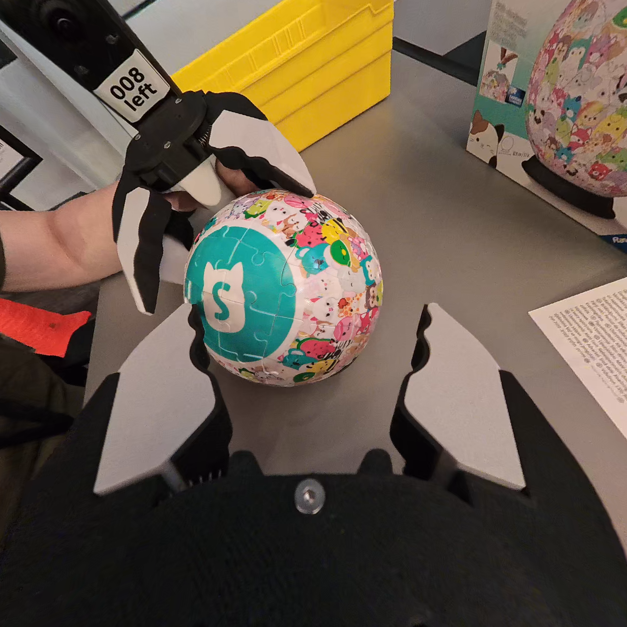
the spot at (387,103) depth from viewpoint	0.368 m
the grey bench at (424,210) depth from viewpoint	0.264 m
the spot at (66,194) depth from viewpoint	2.233 m
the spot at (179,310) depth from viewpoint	0.114 m
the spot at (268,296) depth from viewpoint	0.119 m
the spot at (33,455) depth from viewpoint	0.286 m
